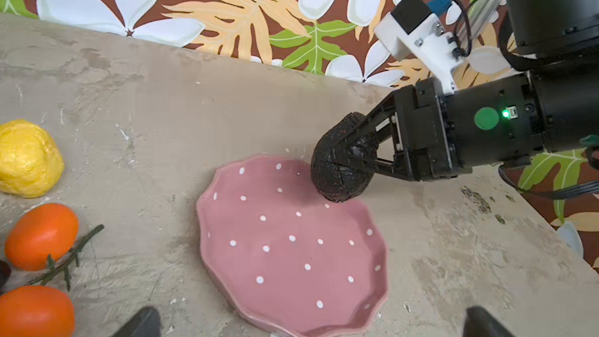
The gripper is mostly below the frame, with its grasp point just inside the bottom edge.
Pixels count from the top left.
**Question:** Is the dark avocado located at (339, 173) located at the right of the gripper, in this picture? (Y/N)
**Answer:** Y

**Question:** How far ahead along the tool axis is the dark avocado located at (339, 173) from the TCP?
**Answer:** Approximately 195 mm

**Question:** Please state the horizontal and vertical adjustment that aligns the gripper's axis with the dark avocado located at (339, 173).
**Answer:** Right by 27 mm; down by 75 mm

